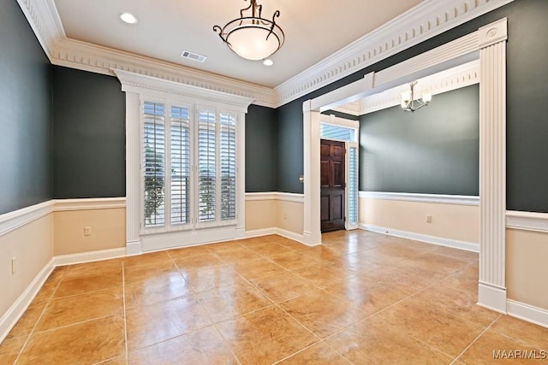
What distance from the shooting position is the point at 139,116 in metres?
3.92

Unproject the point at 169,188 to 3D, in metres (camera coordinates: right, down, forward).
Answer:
(-1.76, 0.10, 4.15)

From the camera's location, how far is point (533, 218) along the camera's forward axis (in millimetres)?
2062

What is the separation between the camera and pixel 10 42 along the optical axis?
2.12 metres

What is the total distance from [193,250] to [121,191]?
1.47 m

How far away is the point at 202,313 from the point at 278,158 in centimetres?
367

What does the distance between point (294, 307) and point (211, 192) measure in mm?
2832

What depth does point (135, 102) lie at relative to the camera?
12.8 feet

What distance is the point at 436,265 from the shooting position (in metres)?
3.45

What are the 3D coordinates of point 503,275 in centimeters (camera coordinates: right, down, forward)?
(206, 84, 221)

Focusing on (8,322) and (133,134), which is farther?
(133,134)

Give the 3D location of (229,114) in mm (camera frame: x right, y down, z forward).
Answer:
(-877, -1319, 4816)

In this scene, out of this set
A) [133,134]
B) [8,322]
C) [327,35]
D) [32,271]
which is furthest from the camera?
[133,134]

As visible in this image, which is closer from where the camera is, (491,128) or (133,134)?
(491,128)

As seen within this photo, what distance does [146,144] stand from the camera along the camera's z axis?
397cm

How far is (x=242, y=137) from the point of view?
16.2ft

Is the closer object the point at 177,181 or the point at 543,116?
the point at 543,116

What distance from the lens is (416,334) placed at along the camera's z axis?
1915 millimetres

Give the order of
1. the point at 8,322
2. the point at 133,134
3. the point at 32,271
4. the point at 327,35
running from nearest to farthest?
the point at 8,322, the point at 32,271, the point at 327,35, the point at 133,134

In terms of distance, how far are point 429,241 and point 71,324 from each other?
17.4 feet

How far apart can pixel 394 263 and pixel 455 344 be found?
1.76 meters

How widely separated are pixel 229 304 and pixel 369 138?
16.3ft

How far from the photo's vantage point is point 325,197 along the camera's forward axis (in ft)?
18.2
